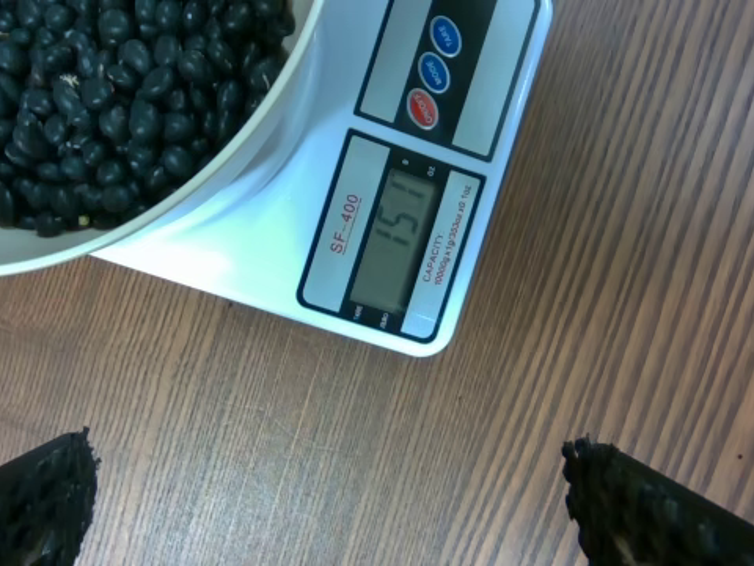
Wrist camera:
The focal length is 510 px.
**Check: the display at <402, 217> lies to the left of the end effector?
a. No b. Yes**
a

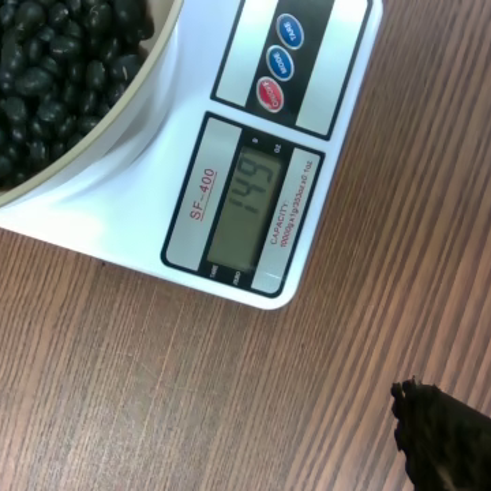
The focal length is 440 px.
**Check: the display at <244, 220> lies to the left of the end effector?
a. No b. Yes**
a

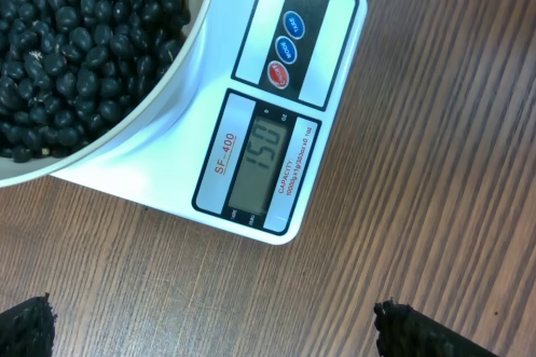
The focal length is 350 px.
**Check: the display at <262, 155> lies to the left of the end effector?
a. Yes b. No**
b

